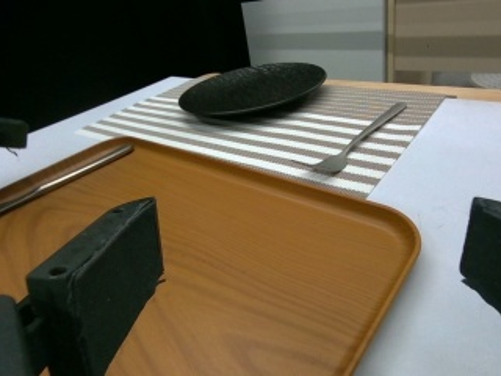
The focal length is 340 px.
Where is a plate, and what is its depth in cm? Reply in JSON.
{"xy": [251, 90], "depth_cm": 50.2}
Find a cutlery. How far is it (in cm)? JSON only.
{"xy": [332, 165], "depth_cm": 30.2}
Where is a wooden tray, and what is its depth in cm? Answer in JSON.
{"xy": [290, 254], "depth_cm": 21.7}
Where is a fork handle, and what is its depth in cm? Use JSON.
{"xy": [396, 108], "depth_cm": 38.1}
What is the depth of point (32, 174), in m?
0.359
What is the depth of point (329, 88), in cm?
47.7
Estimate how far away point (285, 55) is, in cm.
168.8
